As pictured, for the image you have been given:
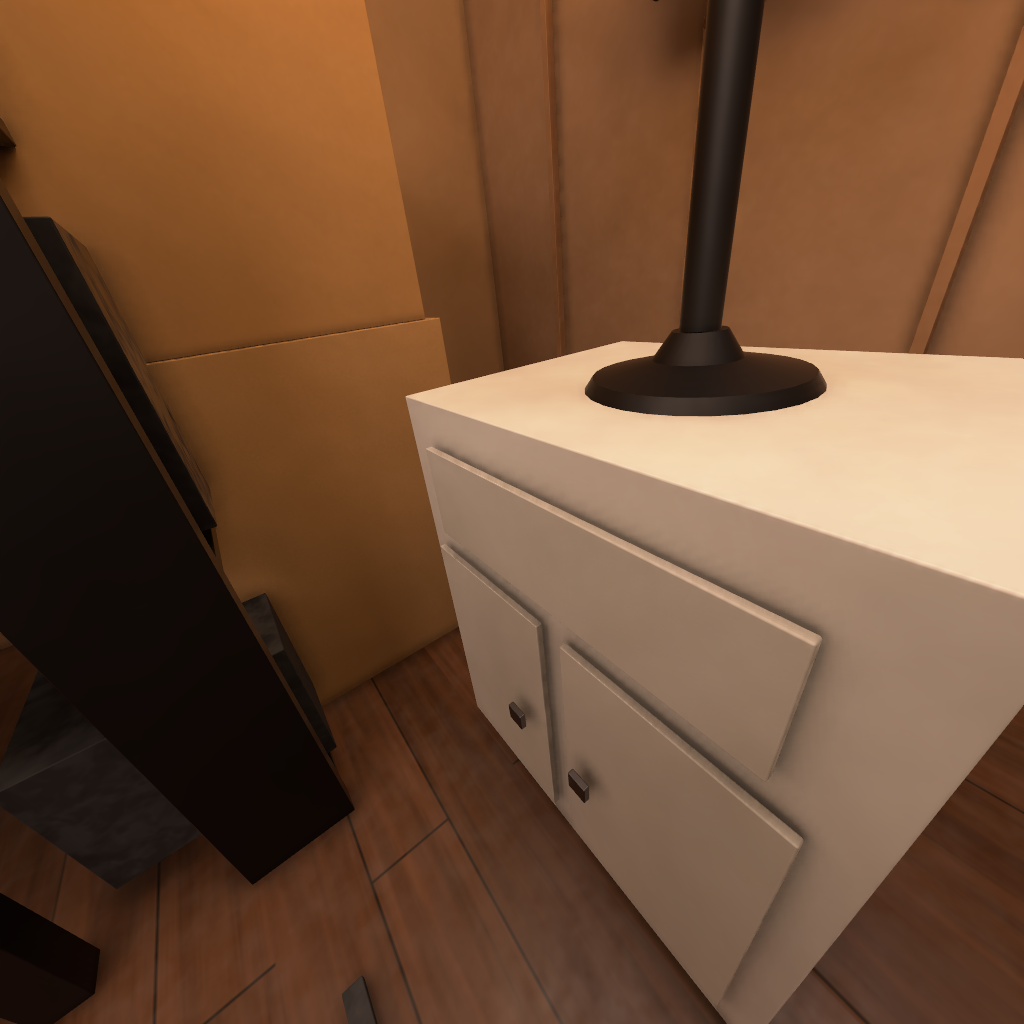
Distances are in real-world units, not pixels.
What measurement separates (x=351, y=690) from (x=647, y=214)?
1.574 metres

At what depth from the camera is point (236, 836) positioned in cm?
64.7

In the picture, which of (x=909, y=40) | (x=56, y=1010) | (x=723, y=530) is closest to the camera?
(x=723, y=530)

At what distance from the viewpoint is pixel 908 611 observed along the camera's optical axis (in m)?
0.195

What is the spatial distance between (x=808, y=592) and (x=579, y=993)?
69.6 centimetres

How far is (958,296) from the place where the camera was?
31.51 inches

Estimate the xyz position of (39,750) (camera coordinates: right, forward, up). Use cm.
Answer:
(-64.9, 56.1, -32.8)

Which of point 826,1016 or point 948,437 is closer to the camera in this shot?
point 948,437

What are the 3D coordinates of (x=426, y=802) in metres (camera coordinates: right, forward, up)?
(-0.164, 0.784, -0.558)

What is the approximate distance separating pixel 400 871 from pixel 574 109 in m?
1.998

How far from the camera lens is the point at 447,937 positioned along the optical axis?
0.618 metres

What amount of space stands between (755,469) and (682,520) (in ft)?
0.198

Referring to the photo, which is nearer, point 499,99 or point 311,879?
point 311,879

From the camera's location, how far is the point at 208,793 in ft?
1.950

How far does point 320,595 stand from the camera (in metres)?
0.893

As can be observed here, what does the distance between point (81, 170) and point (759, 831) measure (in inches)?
40.39

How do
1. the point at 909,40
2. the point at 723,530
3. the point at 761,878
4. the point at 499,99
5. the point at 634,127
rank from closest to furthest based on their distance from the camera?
the point at 723,530 → the point at 761,878 → the point at 909,40 → the point at 634,127 → the point at 499,99

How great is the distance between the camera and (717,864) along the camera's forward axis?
377 mm

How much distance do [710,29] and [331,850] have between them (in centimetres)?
119.0

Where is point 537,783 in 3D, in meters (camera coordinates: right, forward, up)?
(0.049, 0.793, -0.527)

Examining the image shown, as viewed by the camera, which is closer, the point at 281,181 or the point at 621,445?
the point at 621,445

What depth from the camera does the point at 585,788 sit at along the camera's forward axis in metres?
0.511

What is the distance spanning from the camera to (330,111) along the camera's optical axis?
64.4 cm
